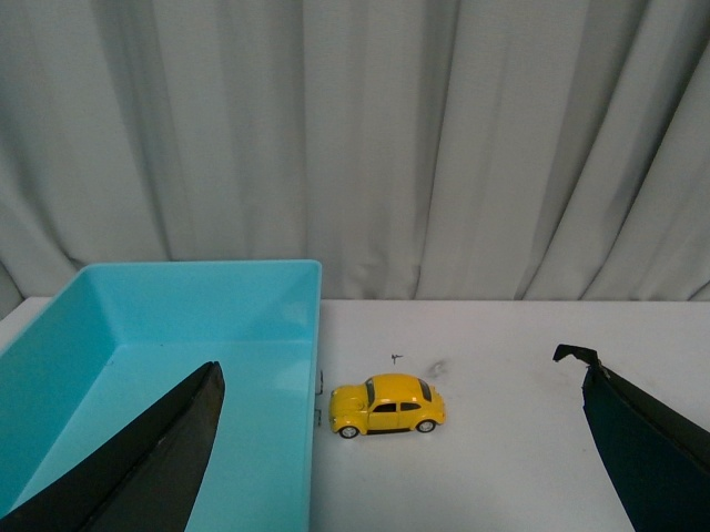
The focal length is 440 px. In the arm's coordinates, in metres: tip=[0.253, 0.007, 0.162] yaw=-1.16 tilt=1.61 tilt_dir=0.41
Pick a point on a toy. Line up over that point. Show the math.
Toy: at (387, 405)
Where the gripper would land: below the image
Gap right in the image ≈ 0.026 m
Gap up in the image ≈ 0.207 m
Image right, in the arm's axes = (cos(yaw), sin(yaw)) = (cos(-1.16), sin(-1.16)) = (0.399, -0.917)
Image up, in the arm's axes = (-sin(yaw), cos(yaw)) = (0.917, 0.399)
Move = gap right * image right + gap up * image up = 0.026 * (0.399, -0.917) + 0.207 * (0.917, 0.399) = (0.200, 0.059) m
Target = tip + move = (0.253, 0.007) + (0.200, 0.059) = (0.453, 0.066) m
Distance to move = sqrt(0.200^2 + 0.059^2) = 0.209 m
Lined up to begin with (within 0.02 m)? 0.209 >= 0.02, so no
